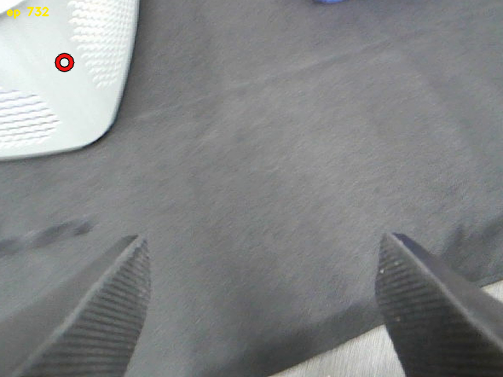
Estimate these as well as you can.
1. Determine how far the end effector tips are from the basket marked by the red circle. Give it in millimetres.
Approx. 316 millimetres
